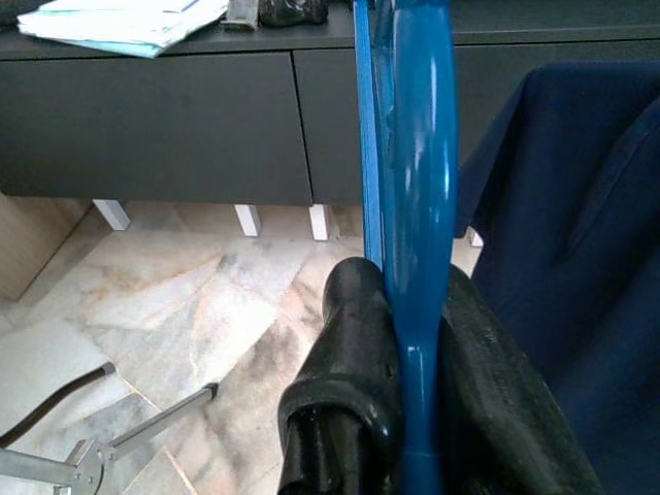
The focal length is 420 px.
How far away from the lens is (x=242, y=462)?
76.8cm

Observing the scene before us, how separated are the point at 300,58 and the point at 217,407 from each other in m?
0.680

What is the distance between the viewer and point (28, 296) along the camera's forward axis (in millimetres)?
1074

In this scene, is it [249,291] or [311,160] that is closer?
[311,160]

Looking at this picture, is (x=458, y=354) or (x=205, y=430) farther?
(x=205, y=430)

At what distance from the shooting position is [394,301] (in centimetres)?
6.6

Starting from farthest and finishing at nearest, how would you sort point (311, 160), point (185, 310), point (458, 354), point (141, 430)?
point (185, 310), point (311, 160), point (141, 430), point (458, 354)

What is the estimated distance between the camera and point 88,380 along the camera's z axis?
2.780ft

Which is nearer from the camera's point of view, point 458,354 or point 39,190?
point 458,354

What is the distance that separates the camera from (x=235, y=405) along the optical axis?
84.6cm

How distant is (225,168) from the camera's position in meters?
0.839

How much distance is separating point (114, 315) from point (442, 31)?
44.43 inches

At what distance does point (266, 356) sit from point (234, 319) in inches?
5.45

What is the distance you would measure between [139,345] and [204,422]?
0.261 meters

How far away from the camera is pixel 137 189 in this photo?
2.943 ft

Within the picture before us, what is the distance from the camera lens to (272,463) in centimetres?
76.4

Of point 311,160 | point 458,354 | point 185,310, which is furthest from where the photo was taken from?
point 185,310

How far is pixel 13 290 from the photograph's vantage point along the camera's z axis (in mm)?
1082

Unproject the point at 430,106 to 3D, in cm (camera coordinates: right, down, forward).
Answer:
(1.5, -2.0, 6.1)

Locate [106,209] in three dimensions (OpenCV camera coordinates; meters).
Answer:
(-0.641, -0.091, 1.193)

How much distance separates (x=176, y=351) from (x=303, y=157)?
1.726 feet

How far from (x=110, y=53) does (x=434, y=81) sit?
77.6 centimetres

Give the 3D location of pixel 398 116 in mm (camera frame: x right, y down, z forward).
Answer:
(10, -19, 64)
